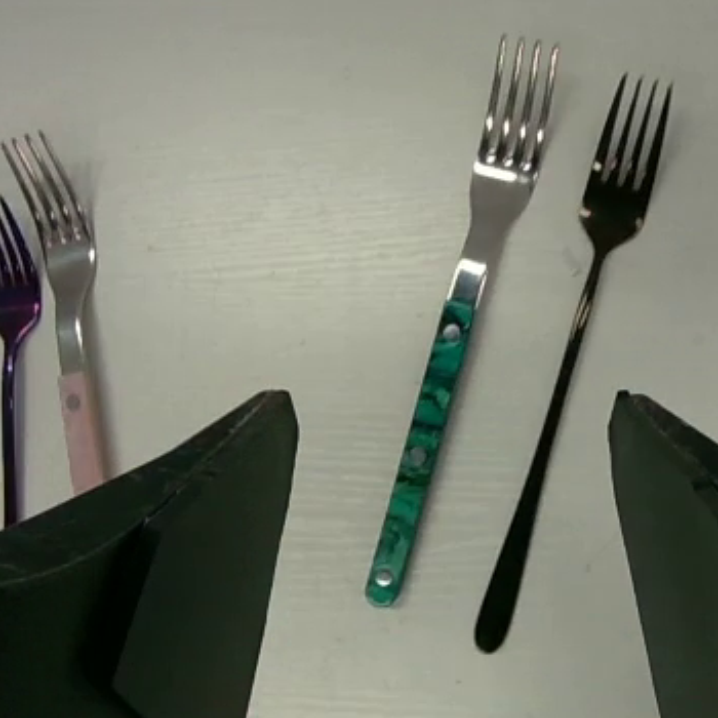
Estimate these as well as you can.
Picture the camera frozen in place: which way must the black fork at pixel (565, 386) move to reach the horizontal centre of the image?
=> Left
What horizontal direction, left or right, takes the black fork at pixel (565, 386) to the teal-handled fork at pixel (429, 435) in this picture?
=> Left
